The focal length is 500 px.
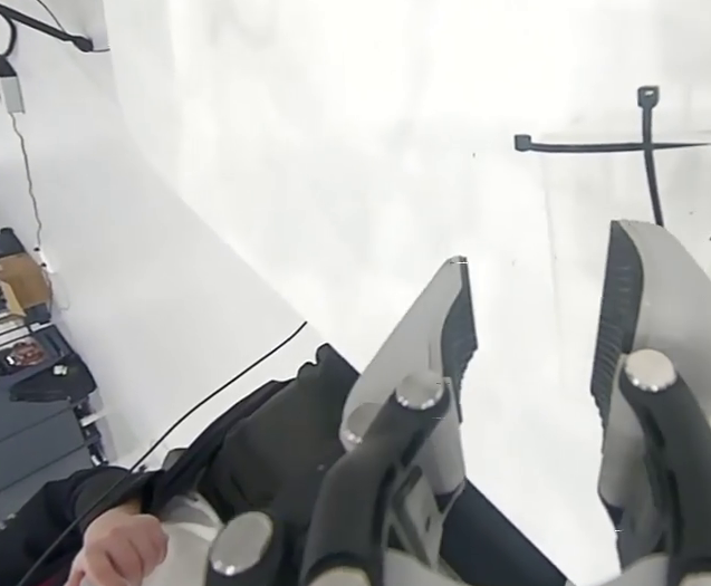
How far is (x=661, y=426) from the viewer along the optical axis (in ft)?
0.222

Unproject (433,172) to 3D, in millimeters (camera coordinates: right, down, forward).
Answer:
(36, -55, 223)

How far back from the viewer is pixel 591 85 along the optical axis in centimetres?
14.8

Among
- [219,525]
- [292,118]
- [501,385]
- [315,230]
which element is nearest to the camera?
[501,385]

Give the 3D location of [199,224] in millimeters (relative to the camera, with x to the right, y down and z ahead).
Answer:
(-571, -287, 2316)

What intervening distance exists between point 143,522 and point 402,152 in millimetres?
810

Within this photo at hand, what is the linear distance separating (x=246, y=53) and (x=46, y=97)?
10.036 feet

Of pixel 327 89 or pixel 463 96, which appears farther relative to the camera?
pixel 327 89

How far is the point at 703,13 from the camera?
0.112m

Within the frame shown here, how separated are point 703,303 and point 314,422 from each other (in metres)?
0.829

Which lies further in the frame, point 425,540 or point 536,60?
point 536,60

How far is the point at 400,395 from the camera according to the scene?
8.9cm

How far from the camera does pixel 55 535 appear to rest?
96.5 cm

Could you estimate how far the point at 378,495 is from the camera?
7.6 cm

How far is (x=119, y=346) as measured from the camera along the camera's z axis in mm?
3927

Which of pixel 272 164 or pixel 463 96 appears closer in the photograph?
pixel 463 96

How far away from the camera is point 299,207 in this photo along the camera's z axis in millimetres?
320

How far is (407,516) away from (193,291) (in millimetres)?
2673

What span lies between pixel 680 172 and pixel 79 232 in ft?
12.207

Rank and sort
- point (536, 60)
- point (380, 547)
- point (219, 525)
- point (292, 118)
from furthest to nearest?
point (219, 525), point (292, 118), point (536, 60), point (380, 547)

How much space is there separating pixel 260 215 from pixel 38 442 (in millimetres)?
5277

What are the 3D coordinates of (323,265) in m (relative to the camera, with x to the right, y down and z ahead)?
(-0.015, -0.018, 0.328)

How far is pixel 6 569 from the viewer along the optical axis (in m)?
0.951
